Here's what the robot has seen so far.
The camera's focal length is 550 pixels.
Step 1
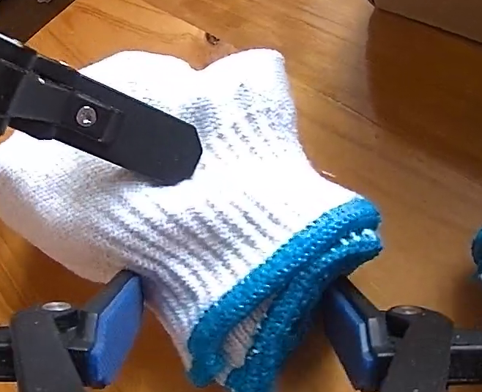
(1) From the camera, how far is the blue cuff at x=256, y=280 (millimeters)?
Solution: 129 mm
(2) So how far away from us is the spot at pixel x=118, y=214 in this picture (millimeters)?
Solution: 136 mm
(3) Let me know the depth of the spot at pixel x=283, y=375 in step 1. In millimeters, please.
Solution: 159 mm
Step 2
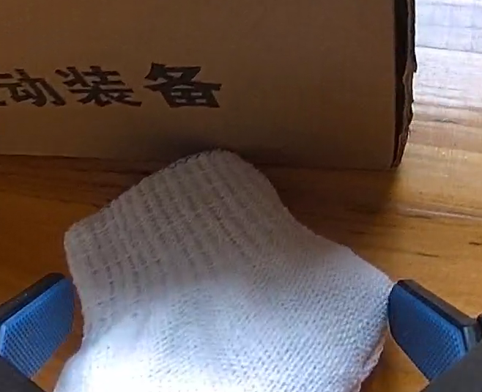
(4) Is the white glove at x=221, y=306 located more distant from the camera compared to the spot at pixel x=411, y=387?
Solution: No
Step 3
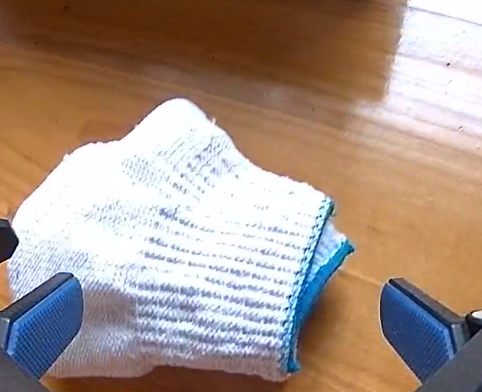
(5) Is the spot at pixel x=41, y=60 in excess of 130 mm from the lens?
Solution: Yes
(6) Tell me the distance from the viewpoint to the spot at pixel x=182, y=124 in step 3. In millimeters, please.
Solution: 199 mm
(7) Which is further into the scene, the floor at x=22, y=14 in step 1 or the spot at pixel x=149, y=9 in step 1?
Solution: The floor at x=22, y=14 in step 1
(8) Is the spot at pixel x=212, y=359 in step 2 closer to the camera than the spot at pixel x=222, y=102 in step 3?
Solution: Yes
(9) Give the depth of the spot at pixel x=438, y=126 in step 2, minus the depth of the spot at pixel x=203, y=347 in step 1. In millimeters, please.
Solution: 54 mm
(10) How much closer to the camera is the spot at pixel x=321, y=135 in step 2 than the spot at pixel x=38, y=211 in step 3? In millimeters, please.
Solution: 27 mm
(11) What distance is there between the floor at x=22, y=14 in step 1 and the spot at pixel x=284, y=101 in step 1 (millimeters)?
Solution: 1282 mm
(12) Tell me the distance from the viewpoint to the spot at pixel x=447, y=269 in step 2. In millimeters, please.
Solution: 170 mm
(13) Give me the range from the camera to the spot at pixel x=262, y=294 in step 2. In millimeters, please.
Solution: 138 mm
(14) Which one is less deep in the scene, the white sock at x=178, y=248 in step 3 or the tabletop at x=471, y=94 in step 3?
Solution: The white sock
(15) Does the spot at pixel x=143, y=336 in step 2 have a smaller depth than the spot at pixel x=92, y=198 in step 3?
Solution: Yes
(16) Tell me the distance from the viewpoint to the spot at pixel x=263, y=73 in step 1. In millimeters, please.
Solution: 152 mm
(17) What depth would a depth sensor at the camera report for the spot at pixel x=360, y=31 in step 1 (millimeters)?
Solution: 219 mm
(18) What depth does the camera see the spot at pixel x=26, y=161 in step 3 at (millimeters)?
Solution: 260 mm
